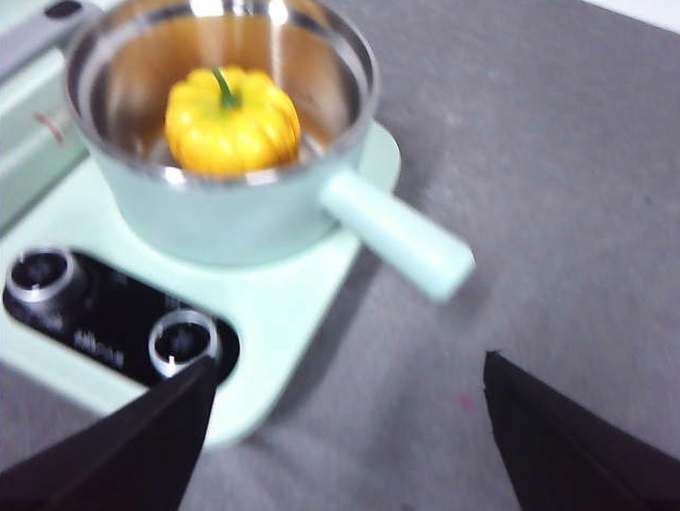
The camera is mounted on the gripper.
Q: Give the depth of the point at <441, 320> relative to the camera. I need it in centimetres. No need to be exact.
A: About 35 cm
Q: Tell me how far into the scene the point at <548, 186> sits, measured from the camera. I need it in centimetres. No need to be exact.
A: About 42 cm
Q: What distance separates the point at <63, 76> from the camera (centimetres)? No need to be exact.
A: About 24 cm
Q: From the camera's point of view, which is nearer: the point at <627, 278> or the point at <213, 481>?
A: The point at <213, 481>
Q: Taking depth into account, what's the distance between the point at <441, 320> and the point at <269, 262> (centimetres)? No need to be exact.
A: About 14 cm
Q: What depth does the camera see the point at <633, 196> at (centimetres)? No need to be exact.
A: About 43 cm
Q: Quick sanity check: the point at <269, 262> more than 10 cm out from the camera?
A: Yep
